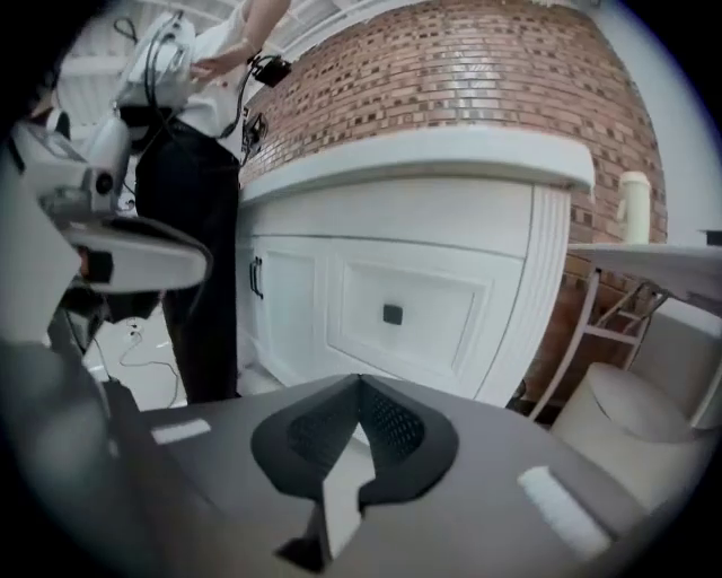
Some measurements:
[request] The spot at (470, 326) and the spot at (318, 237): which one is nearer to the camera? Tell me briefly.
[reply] The spot at (470, 326).
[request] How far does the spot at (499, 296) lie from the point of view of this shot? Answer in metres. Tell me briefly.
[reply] Maybe 0.176m.
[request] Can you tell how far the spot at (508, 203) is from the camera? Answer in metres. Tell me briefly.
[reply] Around 0.150m.
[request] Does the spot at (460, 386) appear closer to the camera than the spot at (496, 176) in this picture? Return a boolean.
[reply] False
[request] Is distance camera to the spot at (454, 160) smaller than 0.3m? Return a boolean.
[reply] True
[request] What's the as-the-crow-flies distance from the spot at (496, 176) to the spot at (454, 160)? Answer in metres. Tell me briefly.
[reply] My estimate is 0.056m.
